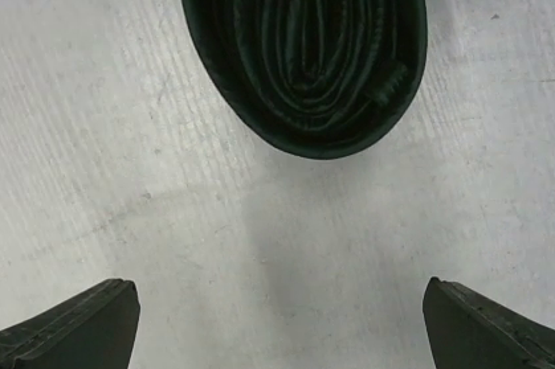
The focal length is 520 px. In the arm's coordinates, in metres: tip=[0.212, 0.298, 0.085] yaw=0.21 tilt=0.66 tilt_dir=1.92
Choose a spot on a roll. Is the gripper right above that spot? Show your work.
Roll: at (303, 28)
Going straight down, the gripper lands at: (292, 220)
Offset right in the image ≈ 0.007 m
Offset up in the image ≈ 0.074 m
Image right, in the arm's axes = (cos(yaw), sin(yaw)) = (cos(0.21), sin(0.21)) = (0.978, 0.208)
Image up, in the arm's axes = (-sin(yaw), cos(yaw)) = (-0.208, 0.978)
Move = offset right × image right + offset up × image up = 0.007 × (0.978, 0.208) + 0.074 × (-0.208, 0.978) = (-0.009, 0.074) m
New position = tip + move = (0.212, 0.298) + (-0.009, 0.074) = (0.203, 0.372) m
Length of the move = √((-0.009)² + 0.074²) = 0.075 m
Lined up (within 0.02 m)? 0.075 ≥ 0.02, so no
